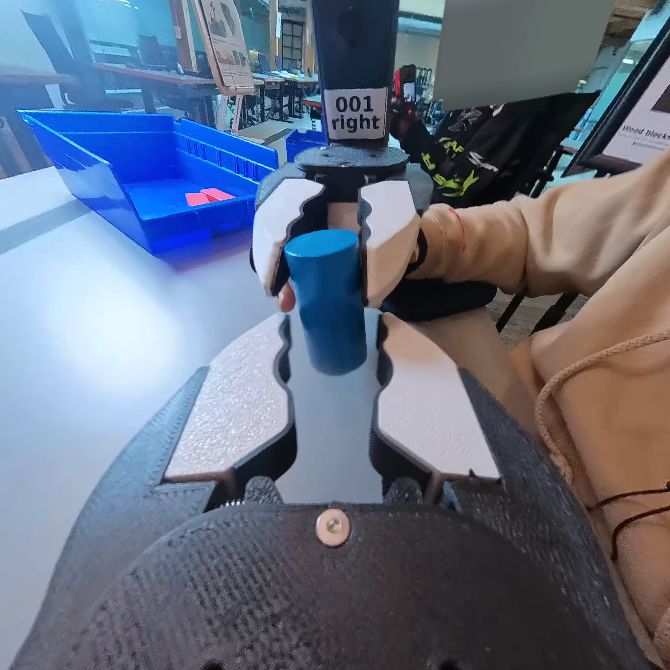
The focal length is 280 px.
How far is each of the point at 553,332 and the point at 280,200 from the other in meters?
0.268

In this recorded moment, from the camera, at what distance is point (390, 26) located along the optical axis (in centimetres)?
14.5

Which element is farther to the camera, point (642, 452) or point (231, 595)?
point (642, 452)

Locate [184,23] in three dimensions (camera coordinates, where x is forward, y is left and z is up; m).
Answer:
(3.791, 2.026, 4.201)

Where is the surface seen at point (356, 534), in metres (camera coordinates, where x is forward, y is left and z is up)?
(0.049, -0.004, -0.035)

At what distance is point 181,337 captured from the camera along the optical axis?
255mm

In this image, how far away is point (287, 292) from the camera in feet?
0.545

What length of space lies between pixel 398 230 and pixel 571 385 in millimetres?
184

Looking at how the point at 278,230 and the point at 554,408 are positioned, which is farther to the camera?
the point at 554,408

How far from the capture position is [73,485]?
0.161 meters

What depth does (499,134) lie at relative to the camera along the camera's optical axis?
2.724 feet

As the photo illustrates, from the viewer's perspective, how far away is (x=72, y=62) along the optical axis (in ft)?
8.822

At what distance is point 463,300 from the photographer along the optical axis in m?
0.334

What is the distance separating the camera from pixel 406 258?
0.389 feet

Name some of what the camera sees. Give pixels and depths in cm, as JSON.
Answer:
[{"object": "grey table", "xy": [90, 344], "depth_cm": 23.5}, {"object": "blue cylinder", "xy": [328, 304], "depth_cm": 11.0}]

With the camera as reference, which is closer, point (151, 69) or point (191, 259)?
point (191, 259)

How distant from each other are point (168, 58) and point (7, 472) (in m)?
5.092

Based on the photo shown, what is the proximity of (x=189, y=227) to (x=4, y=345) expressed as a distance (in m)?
0.206
